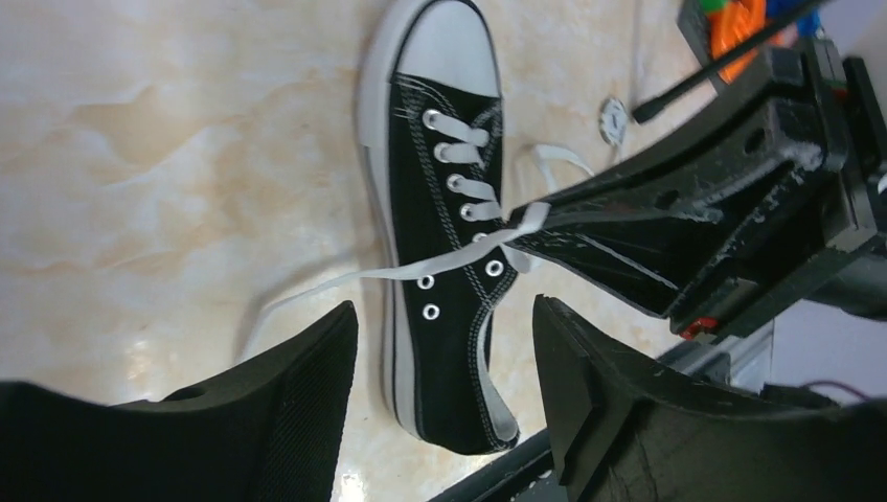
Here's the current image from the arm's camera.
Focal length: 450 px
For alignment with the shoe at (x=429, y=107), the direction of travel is left.
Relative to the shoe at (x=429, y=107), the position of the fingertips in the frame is lower.
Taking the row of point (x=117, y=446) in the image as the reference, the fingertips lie above it.
